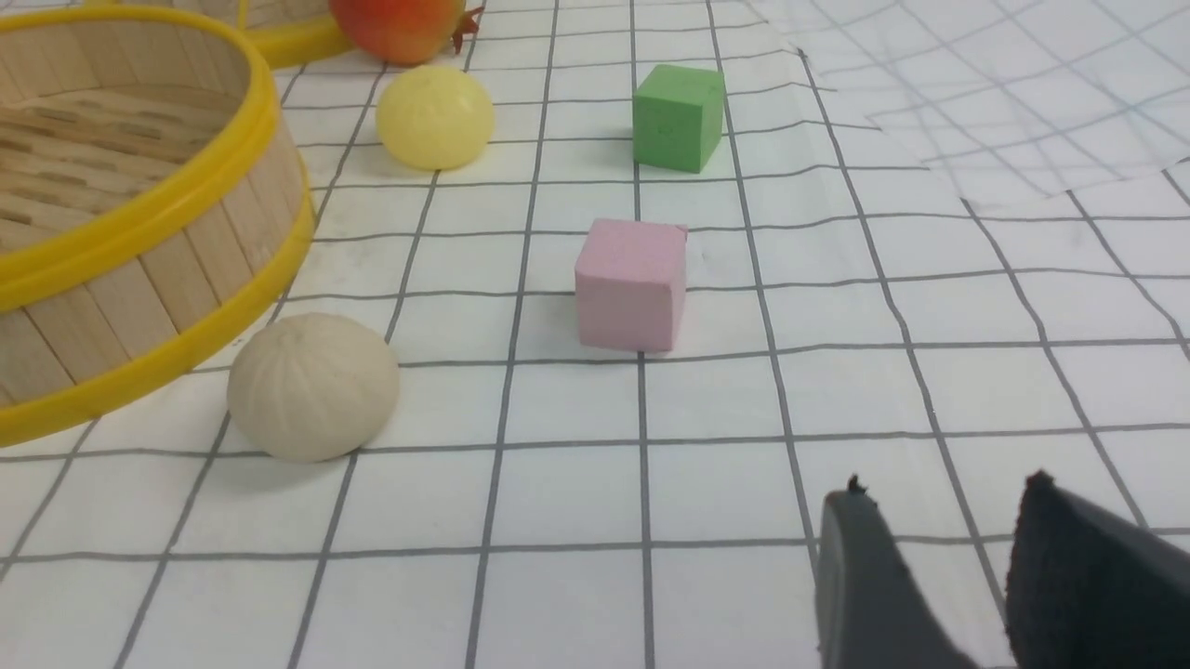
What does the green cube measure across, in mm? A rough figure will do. 43 mm
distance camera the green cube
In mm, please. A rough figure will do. 377 mm
